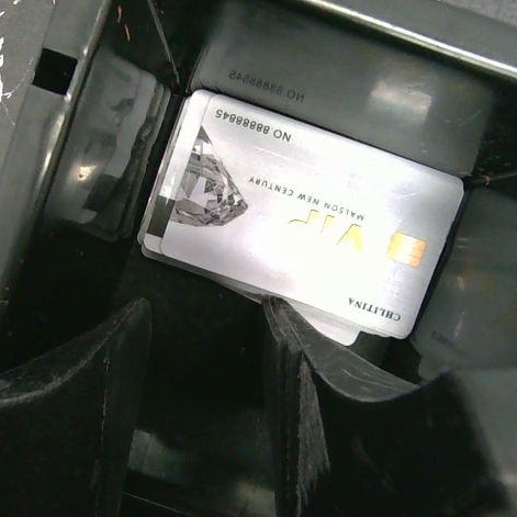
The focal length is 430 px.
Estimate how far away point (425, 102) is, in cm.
9.6
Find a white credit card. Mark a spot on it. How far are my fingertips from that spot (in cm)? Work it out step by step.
Where the fingertips would meet: pixel (204, 306), depth ≈ 14.9 cm
White credit card: pixel (282, 206), depth ≈ 13.6 cm
Forward = object depth − fingertip depth = 13.6 − 14.9 = -1.3 cm
Right of the fingertips ≈ 2.5 cm
Down from the fingertips ≈ -3.3 cm
Total distance = √(forward² + right² + down²) = √((-1.3)² + 2.5² + (-3.3)²) = 4.3 cm
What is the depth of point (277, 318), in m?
0.120
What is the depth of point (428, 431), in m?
0.041
